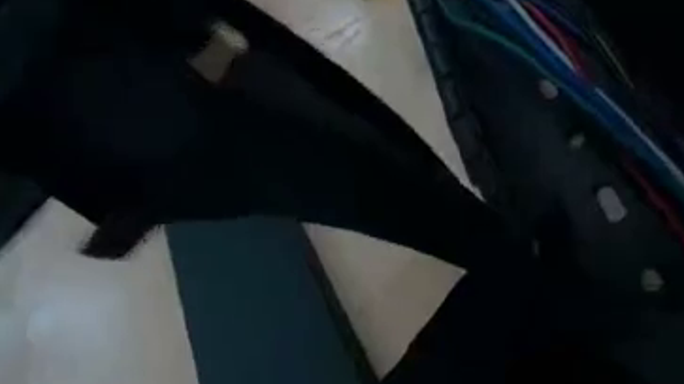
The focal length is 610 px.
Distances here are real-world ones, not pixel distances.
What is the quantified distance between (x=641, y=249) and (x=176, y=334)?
151 mm

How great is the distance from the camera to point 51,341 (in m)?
0.256

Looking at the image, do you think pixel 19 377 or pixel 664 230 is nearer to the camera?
pixel 664 230

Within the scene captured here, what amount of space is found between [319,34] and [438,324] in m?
0.191

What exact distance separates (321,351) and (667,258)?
0.087m

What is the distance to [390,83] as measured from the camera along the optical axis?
21.1 centimetres

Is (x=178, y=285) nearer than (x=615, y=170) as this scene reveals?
No

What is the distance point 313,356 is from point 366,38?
0.413 ft

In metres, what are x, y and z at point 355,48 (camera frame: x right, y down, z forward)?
(0.006, -0.054, 0.234)

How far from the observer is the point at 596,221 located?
0.133 m

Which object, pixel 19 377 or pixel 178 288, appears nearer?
pixel 178 288

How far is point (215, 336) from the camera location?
0.189 metres

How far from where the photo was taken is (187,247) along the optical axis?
0.227 meters

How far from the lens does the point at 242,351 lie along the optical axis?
6.94 inches

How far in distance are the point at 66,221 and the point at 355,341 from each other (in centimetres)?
19.0

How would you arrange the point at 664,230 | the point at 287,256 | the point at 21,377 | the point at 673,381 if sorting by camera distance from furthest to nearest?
the point at 21,377 → the point at 287,256 → the point at 664,230 → the point at 673,381

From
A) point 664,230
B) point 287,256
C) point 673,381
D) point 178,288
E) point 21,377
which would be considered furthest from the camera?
point 21,377

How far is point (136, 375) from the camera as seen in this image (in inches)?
8.39

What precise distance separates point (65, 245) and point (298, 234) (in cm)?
14.2

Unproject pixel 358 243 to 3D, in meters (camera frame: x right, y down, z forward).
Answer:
(0.006, 0.015, 0.182)

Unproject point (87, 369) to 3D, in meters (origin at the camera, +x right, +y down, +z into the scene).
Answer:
(-0.088, 0.063, 0.232)

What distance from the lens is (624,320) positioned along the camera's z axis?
72 mm

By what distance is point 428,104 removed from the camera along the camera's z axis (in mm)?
195
